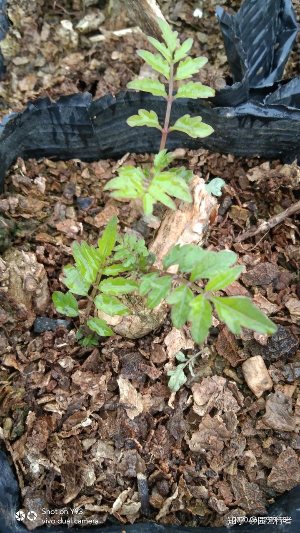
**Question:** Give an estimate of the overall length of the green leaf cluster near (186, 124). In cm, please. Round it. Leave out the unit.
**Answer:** 7

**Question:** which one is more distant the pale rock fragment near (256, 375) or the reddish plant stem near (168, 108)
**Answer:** pale rock fragment

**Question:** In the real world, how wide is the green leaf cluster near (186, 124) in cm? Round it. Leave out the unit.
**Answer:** 3

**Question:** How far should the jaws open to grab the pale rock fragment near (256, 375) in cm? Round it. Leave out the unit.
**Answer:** 1

